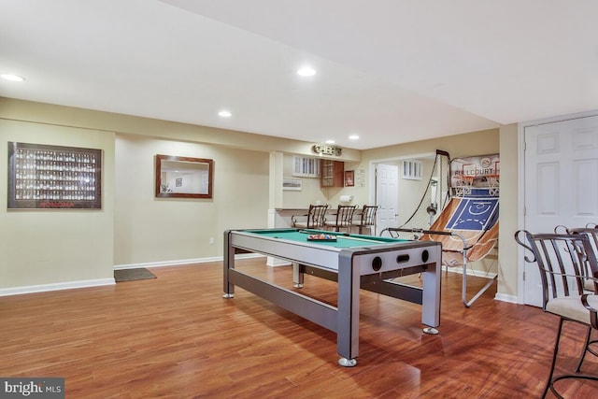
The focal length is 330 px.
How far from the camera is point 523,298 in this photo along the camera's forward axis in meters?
3.95

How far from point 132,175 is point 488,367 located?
572 centimetres

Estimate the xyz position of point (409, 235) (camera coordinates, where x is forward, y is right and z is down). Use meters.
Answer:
(6.75, 2.24, 0.72)

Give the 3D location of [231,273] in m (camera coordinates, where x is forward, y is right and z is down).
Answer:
(3.98, -0.81, 0.88)

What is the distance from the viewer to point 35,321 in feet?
10.3

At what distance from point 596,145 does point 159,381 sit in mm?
4558

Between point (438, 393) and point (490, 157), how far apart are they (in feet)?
14.0

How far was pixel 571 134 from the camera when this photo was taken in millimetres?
3635

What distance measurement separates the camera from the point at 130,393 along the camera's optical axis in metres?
1.98

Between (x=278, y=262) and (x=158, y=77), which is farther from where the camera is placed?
(x=278, y=262)

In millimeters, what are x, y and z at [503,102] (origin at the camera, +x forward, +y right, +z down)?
(3221, 1971, -938)

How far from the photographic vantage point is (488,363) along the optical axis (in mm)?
2408

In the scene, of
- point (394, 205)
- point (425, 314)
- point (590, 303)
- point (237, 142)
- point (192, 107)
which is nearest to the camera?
point (590, 303)

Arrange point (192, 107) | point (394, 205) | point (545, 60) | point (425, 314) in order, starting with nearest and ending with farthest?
point (545, 60), point (425, 314), point (192, 107), point (394, 205)

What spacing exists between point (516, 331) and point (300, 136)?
4286 millimetres

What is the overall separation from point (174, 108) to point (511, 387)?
4386 millimetres

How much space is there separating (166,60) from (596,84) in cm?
358

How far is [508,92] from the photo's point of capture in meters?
2.96

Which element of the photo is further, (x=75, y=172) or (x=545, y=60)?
(x=75, y=172)

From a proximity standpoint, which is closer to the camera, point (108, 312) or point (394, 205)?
point (108, 312)

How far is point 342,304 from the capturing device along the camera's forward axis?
2391 millimetres

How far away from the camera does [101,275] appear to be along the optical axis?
4590mm

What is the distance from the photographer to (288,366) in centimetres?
234
